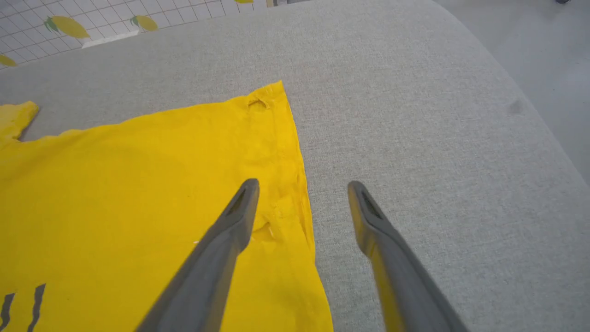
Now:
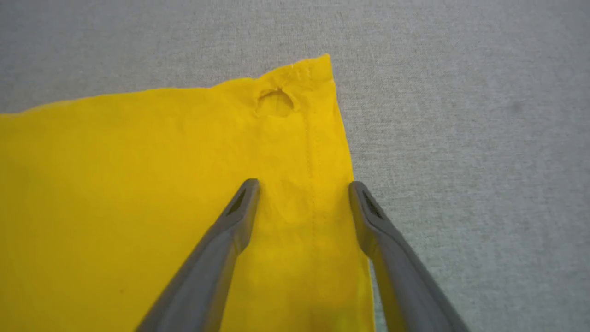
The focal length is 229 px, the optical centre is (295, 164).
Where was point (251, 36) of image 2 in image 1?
[242, 75]
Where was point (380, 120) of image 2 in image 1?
[311, 109]
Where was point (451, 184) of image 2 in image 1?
[346, 135]
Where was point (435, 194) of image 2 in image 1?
[338, 140]
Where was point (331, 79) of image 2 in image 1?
[285, 92]
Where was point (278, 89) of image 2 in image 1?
[258, 99]
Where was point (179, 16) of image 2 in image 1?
[201, 67]
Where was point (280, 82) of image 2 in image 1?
[258, 96]
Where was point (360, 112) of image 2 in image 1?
[301, 107]
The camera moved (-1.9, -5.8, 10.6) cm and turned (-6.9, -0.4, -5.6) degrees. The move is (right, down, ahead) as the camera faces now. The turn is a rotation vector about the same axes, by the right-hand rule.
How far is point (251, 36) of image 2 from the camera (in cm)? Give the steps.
Same point in image 1: (242, 75)
Lens distortion: small
With the camera's turn undone = (242, 75) rotated by (6.9, 0.4, 5.6) degrees = (251, 37)
Parallax in y = 37 - 36 = 1 px, too small to triangulate
Depth ~ 14.4 cm
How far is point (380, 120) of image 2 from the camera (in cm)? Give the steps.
Same point in image 1: (311, 109)
Lens distortion: small
With the camera's turn undone = (311, 109) rotated by (6.9, 0.4, 5.6) degrees = (320, 81)
Parallax in x = 320 - 380 = -60 px
Pixels from centre = 320 - 295 = 25 px
Depth = (focal length * move right - pixels from centre * move ahead) / parallax = (229 * (-1.9) - 25 * 10.6) / (-60) = (-435.1 - 265) / (-60) = -700.1 / (-60) = 11.7 cm
